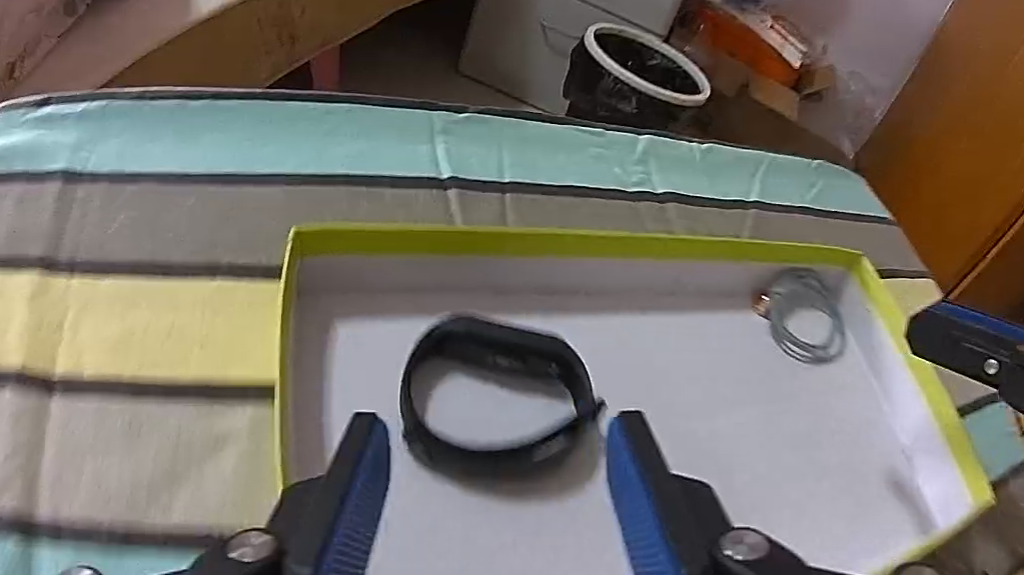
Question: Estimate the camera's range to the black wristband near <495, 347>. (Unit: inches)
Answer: 8.2

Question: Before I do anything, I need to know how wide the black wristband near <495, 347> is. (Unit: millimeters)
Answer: 64

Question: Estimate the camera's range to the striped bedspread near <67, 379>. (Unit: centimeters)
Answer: 16.6

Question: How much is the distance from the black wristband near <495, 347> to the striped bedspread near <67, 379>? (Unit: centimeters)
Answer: 15.0

